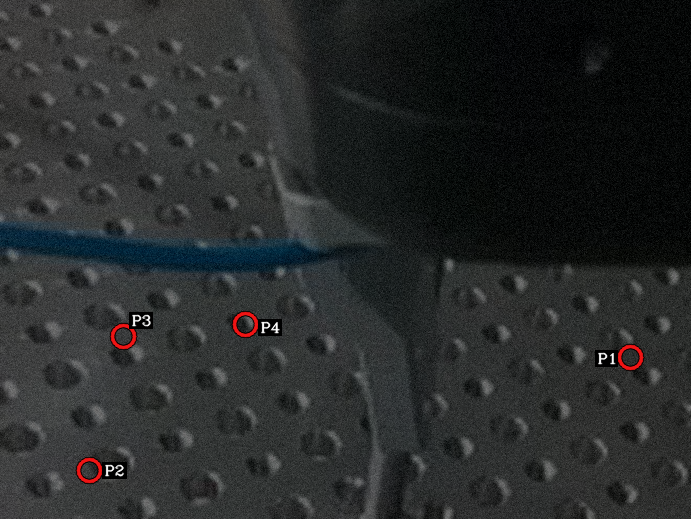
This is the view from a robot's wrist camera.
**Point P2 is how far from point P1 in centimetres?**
13.3 cm

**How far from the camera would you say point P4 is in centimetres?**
32.2 cm

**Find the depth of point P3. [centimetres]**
31.2 cm

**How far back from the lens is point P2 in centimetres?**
28.3 cm

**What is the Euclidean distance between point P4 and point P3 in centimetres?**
2.9 cm

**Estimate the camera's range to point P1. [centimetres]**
31.9 cm

